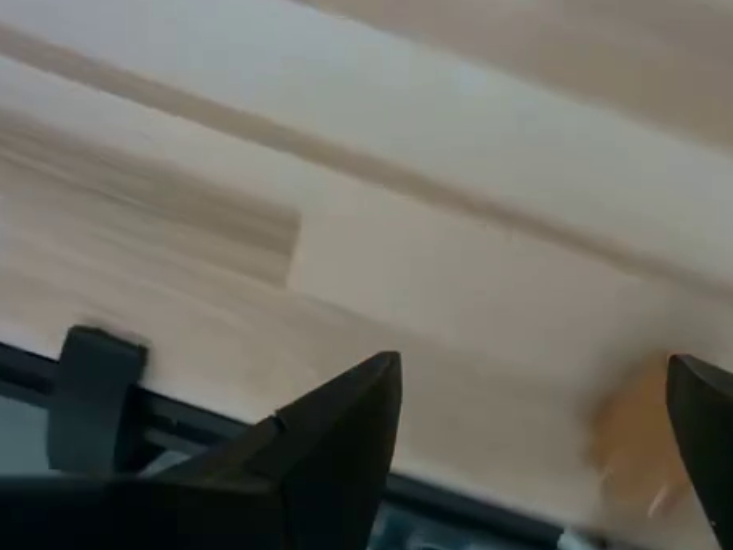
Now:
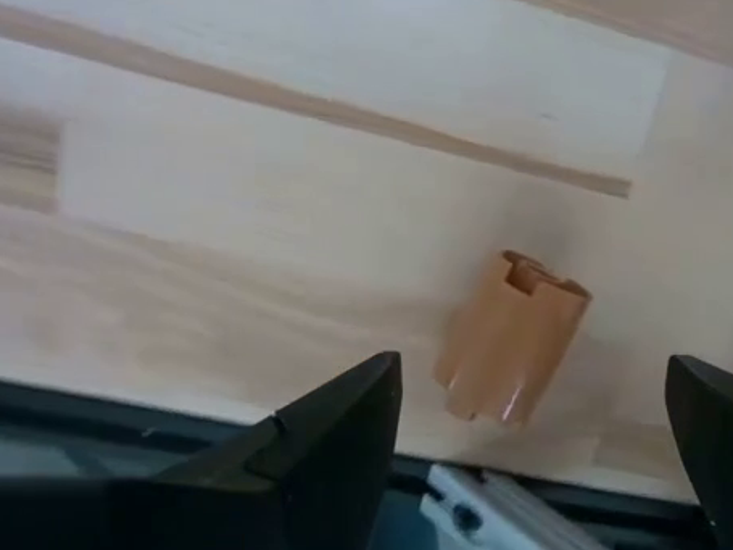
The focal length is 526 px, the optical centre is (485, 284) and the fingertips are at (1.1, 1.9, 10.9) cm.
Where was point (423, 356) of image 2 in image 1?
[574, 439]
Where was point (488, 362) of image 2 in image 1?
[643, 459]
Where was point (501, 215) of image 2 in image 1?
[657, 323]
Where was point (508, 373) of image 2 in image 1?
[655, 473]
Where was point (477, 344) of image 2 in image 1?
[633, 442]
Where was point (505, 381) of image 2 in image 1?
[657, 478]
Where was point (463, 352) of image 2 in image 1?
[615, 445]
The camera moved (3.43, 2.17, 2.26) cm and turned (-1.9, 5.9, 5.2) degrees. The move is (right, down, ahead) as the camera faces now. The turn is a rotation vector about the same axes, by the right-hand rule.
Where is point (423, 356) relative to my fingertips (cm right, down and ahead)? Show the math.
Same point in image 1: (574, 439)
Lens distortion: small
With the camera's turn undone = (574, 439) rotated by (1.9, -5.9, -5.2) degrees = (531, 412)
Shift in x = 531 - 423 = 108 px
Pixels from centre = 531 - 485 = 46 px
Depth = (focal length × move right - pixels from centre × move ahead) / shift = (526 × 3.43 - 46 × 2.26) / 108 = (1804.18 - 103.96) / 108 = 1700.22 / 108 = 15.7 cm
Right of the camera = (x - centre x) × depth / focal length = (423 - 485) × 15.7 / 526 = -1.9 cm
Down from the camera = (y - centre y) × depth / focal length = (356 - 284) × 15.7 / 526 = 2.1 cm
From the fingertips = (right, down, depth) - fingertips = (-1.9, 2.1, 15.7) - (1.1, 1.9, 10.9) = (-3.0, 0.2, 4.8) cm
Is that point where the fingertips would close? no
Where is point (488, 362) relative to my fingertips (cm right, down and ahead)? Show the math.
Same point in image 1: (643, 459)
Lens distortion: small
With the camera's turn undone = (643, 459) rotated by (1.9, -5.9, -5.2) degrees = (598, 424)
Shift in x = 598 - 488 = 110 px
Pixels from centre = 598 - 485 = 113 px
Depth = (focal length × move right - pixels from centre × move ahead) / shift = (526 × 3.43 - 113 × 2.26) / 110 = (1804.18 - 255.38) / 110 = 1548.8 / 110 = 14.1 cm
Right of the camera = (x - centre x) × depth / focal length = (488 - 485) × 14.1 / 526 = 0.1 cm
Down from the camera = (y - centre y) × depth / focal length = (362 - 284) × 14.1 / 526 = 2.1 cm
From the fingertips = (right, down, depth) - fingertips = (0.1, 2.1, 14.1) - (1.1, 1.9, 10.9) = (-1.0, 0.2, 3.2) cm
Is that point where the fingertips would close? no
